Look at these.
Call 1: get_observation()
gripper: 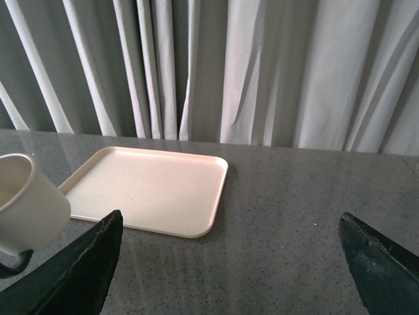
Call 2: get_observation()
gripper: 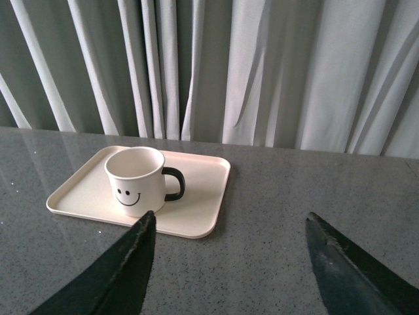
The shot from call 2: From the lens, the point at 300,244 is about 38.4 centimetres away.
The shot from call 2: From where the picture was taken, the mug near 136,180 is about 37.9 centimetres away.
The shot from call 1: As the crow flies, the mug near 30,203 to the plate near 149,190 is 26.9 centimetres.
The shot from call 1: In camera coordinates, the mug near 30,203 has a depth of 23.3 centimetres.
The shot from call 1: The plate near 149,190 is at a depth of 49.7 centimetres.
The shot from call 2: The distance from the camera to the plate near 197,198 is 47.5 centimetres.
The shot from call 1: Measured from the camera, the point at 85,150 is 64.1 centimetres away.
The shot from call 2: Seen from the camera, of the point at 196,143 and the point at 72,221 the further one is the point at 196,143.
